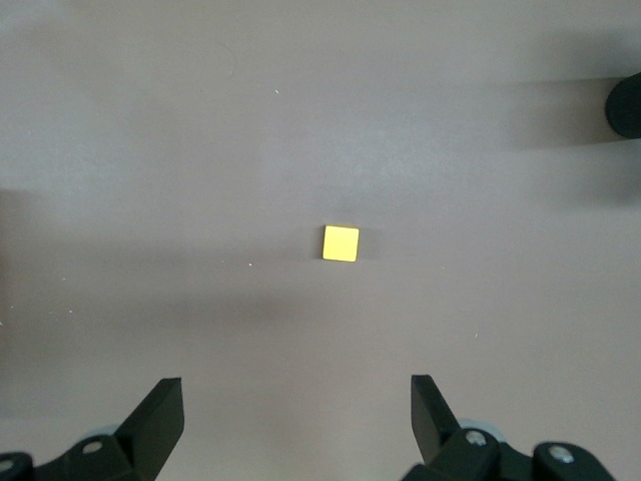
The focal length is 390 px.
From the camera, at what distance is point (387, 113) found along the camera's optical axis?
598 millimetres

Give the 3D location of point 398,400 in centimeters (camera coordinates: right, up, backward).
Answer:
(12.7, -26.8, -65.4)

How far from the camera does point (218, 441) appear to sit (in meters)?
0.667

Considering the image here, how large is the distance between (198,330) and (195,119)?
0.340 metres

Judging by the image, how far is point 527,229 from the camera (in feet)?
2.023

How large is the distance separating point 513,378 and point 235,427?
1.571 ft

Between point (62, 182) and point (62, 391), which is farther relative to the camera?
point (62, 391)

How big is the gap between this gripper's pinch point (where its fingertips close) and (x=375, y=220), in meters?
0.473

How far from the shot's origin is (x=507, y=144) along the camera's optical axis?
60.1 cm

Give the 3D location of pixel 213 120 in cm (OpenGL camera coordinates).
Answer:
(-17.0, 18.9, -60.2)

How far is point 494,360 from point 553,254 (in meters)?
0.199

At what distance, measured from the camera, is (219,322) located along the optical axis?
0.640 m

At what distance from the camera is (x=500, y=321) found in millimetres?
636

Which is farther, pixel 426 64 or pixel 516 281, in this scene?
pixel 516 281

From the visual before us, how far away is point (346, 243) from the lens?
0.576m

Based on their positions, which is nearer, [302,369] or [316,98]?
[316,98]

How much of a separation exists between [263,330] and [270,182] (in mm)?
241

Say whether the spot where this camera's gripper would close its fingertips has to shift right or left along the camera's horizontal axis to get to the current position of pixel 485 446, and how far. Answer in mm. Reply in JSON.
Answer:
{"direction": "right", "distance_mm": 53}

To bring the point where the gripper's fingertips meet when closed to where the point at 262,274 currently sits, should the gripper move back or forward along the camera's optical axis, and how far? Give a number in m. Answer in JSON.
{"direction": "forward", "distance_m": 0.467}

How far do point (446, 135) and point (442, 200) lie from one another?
0.331 ft

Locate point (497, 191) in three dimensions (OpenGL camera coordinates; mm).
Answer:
(275, 79, -610)

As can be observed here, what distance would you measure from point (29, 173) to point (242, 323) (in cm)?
41.6

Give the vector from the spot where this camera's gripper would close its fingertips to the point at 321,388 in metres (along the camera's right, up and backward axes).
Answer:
(0.007, -0.187, -0.489)

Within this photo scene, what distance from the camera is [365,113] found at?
598mm

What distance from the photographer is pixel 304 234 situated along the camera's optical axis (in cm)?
62.2
